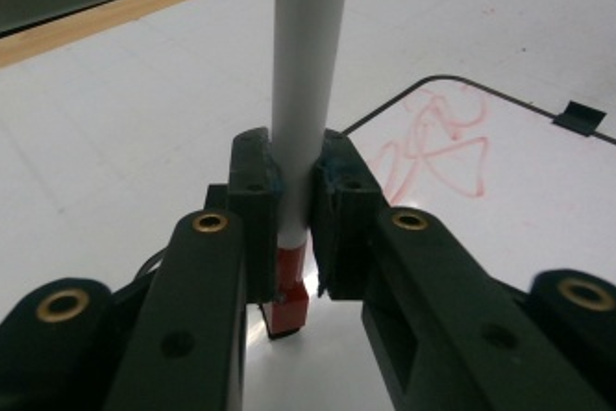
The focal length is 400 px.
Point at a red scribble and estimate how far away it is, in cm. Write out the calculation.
Position in the image: (433, 139)
Opposite edges: (380, 149), (487, 140)
Size in pixels = √((487 − 380)² + (149 − 140)²) = 107 px
Actual size ≈ 5.1 cm
Depth = focal length × actual size / size in pixels = 400 × 5.1 / 107 = 19.1 cm
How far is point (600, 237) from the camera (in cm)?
14.8
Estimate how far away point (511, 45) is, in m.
0.255
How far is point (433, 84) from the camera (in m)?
0.221
